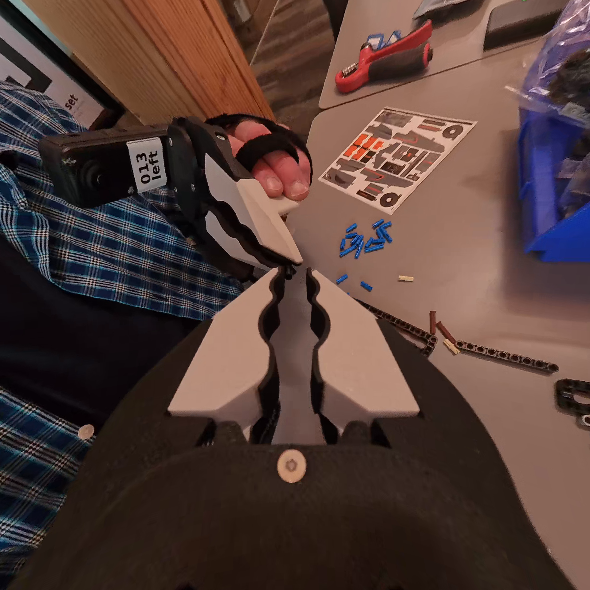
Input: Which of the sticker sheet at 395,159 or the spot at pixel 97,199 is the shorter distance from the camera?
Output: the spot at pixel 97,199
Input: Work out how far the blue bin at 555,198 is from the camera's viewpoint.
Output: 21 cm
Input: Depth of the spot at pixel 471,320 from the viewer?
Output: 24 cm
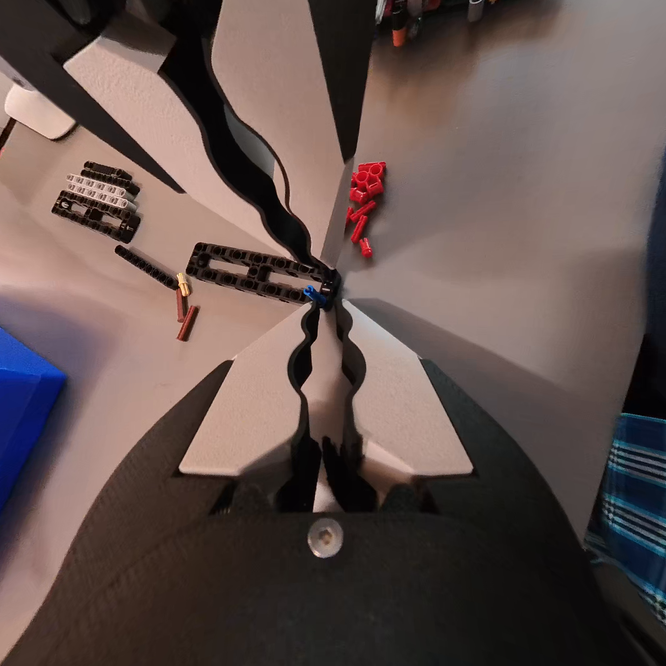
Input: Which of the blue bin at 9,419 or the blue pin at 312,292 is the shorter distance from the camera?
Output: the blue pin
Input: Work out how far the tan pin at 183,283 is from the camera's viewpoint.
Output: 19 cm
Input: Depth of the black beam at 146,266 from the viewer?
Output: 20 cm
